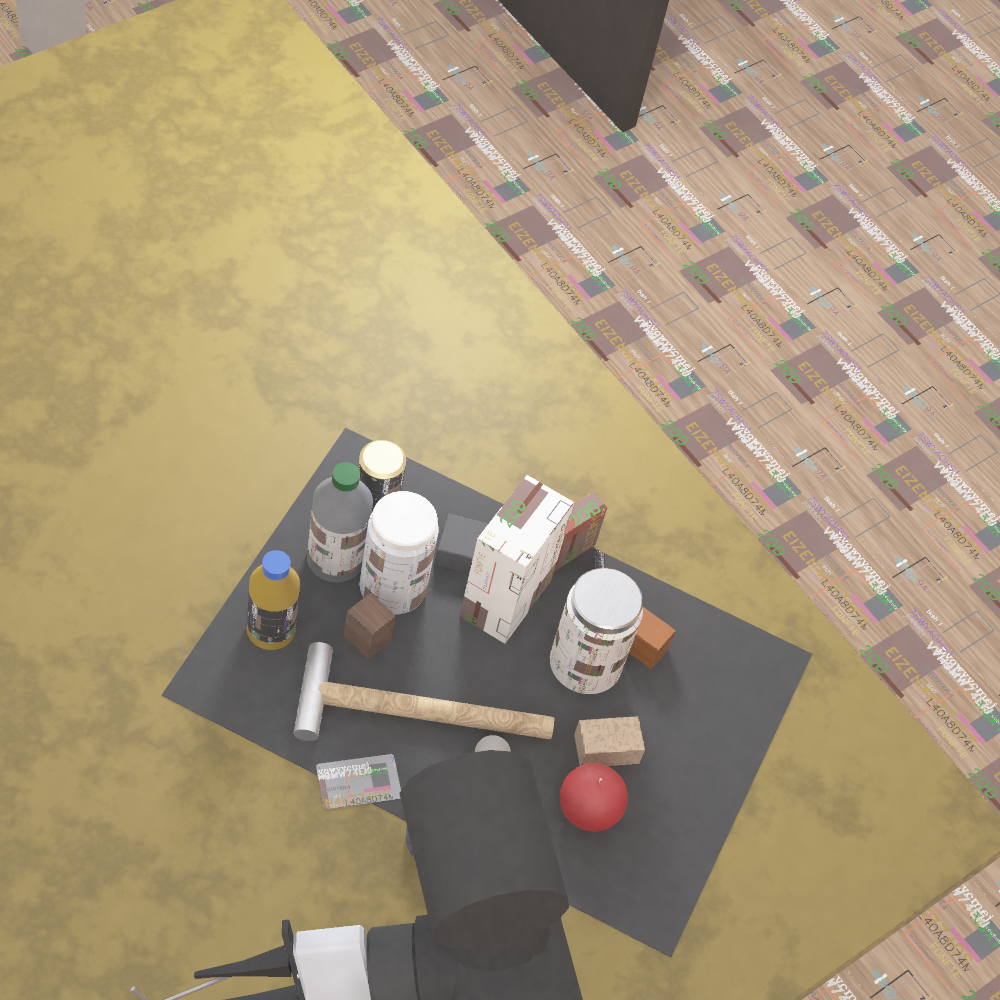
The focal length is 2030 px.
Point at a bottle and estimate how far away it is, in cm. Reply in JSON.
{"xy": [273, 602], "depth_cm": 219.7}
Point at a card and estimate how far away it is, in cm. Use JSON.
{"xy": [358, 781], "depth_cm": 220.3}
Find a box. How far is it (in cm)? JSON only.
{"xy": [515, 558], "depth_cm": 219.0}
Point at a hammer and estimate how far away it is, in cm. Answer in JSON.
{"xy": [399, 704], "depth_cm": 223.6}
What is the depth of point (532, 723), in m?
2.24
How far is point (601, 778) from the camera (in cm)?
215.8
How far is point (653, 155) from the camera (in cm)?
381.0
